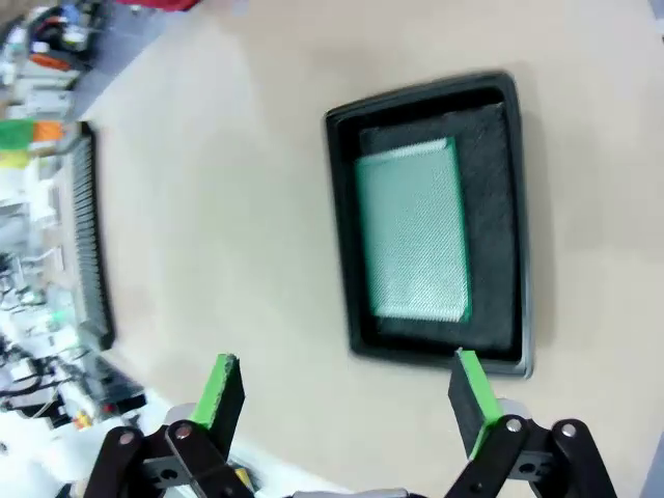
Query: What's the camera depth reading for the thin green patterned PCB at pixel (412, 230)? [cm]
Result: 25.7
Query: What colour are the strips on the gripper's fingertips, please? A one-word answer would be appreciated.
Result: Green
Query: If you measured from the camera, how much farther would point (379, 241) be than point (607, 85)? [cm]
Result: 10.3
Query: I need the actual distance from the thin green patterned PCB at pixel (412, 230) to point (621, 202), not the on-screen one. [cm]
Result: 14.6
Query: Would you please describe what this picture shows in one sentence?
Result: An open two-fingered gripper is above a beige surface with a black tray holding a flat, green, finely patterned rectangular board, with a cluttered area blurred at the left.
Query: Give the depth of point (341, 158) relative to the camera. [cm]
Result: 27.0
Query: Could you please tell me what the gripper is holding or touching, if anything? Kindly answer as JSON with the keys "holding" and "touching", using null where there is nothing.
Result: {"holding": null, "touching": null}
